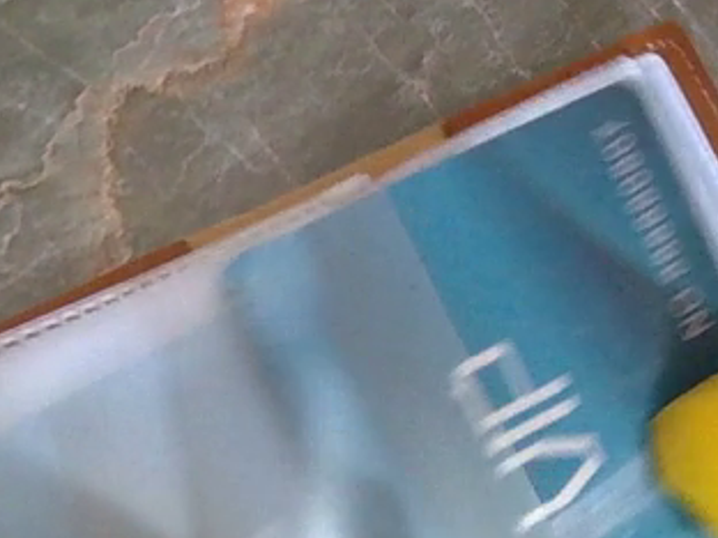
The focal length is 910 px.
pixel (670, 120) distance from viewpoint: 12 cm.
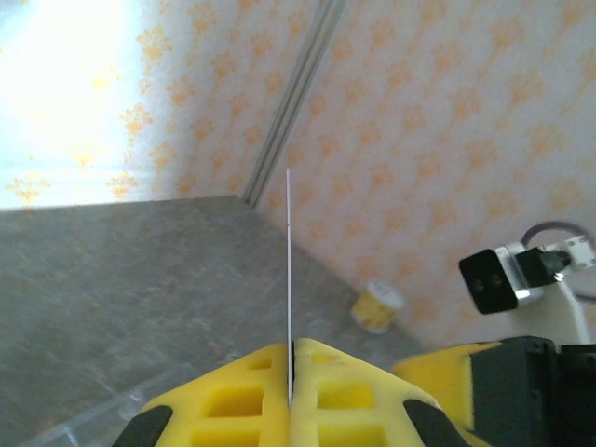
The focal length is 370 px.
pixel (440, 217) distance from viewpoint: 69 cm.
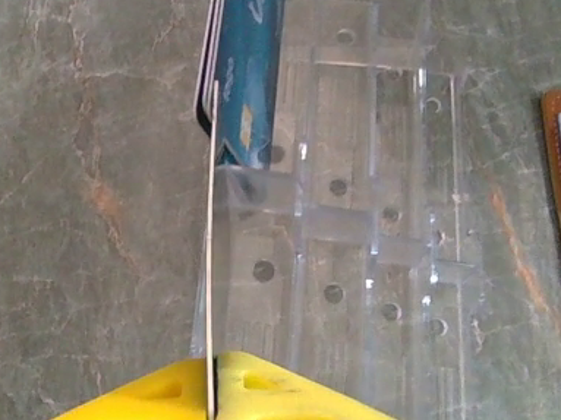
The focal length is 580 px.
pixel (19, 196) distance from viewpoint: 23 cm.
